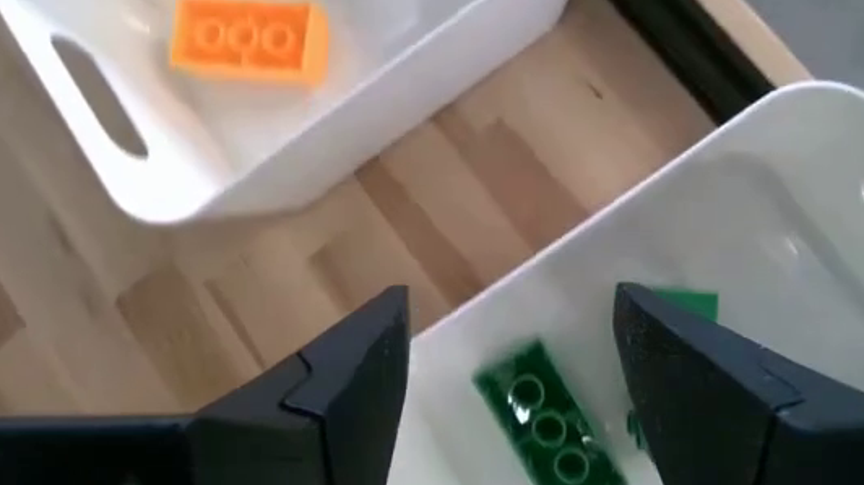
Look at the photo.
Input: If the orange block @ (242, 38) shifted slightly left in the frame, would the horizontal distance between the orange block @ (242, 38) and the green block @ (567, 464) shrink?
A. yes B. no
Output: B. no
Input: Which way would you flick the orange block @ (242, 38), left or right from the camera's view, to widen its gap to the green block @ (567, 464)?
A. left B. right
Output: A. left
